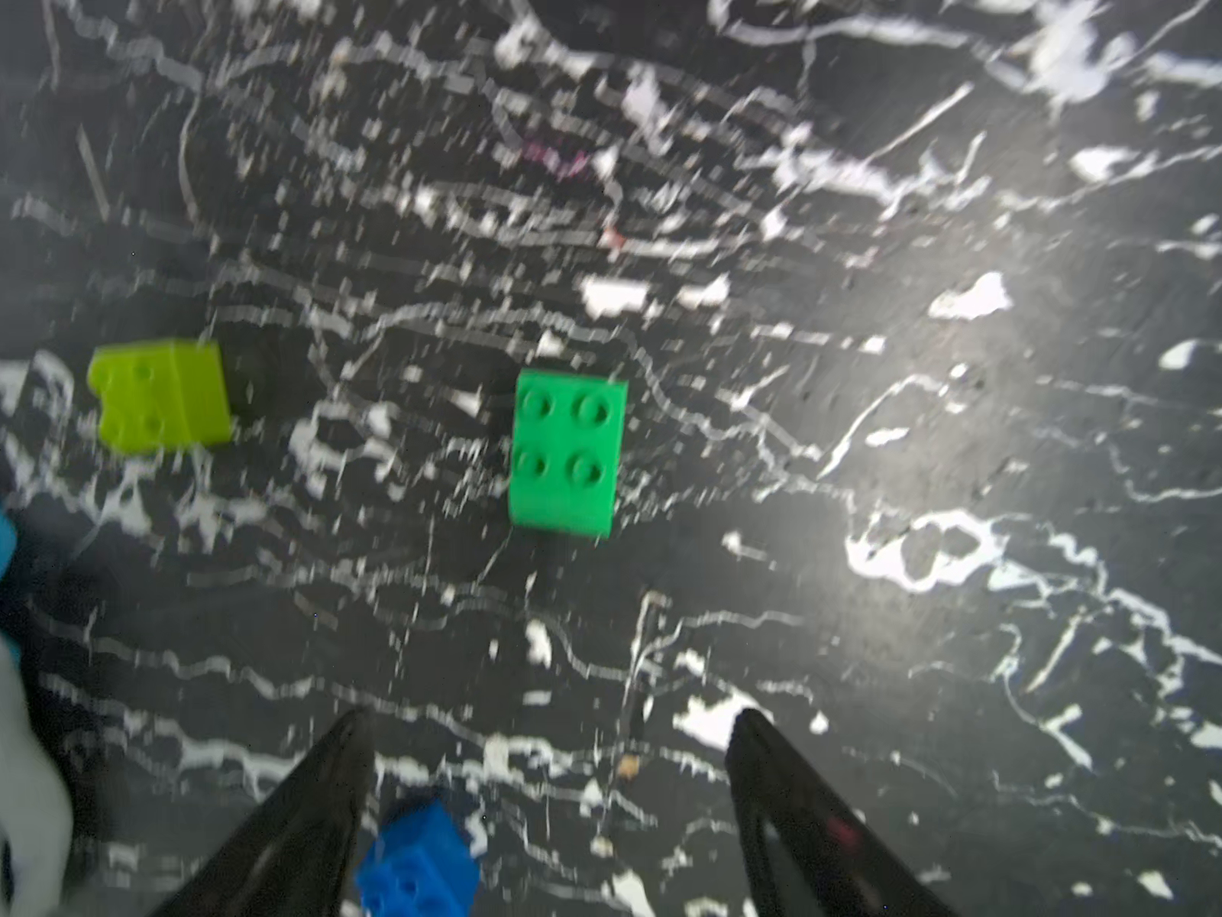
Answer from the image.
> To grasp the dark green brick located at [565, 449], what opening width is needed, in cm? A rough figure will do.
About 3 centimetres.
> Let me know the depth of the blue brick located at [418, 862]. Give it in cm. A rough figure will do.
It's roughly 18 centimetres from the lens.
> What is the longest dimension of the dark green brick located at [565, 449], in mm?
Around 45 millimetres long.
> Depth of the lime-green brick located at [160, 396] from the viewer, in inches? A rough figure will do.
The lime-green brick located at [160, 396] sits about 7 inches away.
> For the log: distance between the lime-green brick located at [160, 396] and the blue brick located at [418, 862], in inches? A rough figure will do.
The distance is about 7 inches.
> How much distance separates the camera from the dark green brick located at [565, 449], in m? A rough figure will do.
I'd estimate 0.15 metres.
